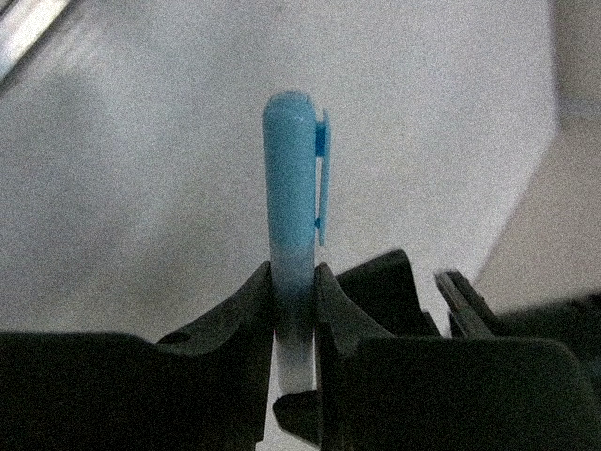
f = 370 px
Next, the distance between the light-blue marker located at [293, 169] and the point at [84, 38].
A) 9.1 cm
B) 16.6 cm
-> B
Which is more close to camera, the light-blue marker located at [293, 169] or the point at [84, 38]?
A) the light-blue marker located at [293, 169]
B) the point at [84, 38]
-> A
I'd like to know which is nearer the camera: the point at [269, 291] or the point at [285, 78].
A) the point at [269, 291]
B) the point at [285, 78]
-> A
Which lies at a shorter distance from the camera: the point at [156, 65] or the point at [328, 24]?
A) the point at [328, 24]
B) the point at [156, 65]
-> B
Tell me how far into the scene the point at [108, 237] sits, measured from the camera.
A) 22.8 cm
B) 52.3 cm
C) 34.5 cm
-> A
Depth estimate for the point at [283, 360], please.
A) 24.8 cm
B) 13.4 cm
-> B
